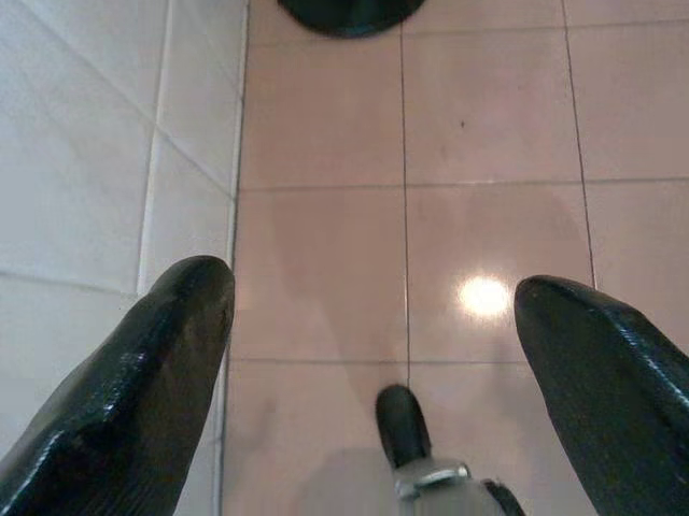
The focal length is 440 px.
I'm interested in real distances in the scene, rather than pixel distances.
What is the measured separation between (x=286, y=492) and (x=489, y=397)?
1.089 ft

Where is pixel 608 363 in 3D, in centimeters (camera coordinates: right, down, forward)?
(4.1, 1.7, 6.9)

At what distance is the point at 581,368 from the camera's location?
0.251ft

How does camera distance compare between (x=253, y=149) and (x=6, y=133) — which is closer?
(x=6, y=133)

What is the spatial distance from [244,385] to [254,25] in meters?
0.647

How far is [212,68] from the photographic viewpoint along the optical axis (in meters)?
0.631

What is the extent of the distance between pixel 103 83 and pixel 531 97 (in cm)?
64.2

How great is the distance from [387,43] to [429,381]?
0.587 meters

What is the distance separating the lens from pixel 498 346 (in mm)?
656

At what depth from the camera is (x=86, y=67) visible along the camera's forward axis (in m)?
0.368

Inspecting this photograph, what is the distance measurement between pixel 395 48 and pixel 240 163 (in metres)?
0.345

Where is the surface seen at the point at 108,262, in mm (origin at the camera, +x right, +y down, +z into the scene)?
(-218, 6, 393)

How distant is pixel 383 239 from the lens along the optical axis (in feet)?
2.313

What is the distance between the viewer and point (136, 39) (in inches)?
17.27

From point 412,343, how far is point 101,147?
483 mm

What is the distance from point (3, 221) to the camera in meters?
0.290

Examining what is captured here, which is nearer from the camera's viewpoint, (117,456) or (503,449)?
(117,456)

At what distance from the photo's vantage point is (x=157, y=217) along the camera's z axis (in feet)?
1.563

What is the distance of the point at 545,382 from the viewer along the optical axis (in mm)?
91

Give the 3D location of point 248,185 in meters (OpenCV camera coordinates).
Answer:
(-0.172, -0.121, 0.743)

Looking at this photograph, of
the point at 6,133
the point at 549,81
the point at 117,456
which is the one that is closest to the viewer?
the point at 117,456

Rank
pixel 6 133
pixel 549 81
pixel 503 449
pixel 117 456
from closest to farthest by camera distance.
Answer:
pixel 117 456 < pixel 6 133 < pixel 503 449 < pixel 549 81

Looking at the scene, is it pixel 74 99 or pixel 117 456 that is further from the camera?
pixel 74 99
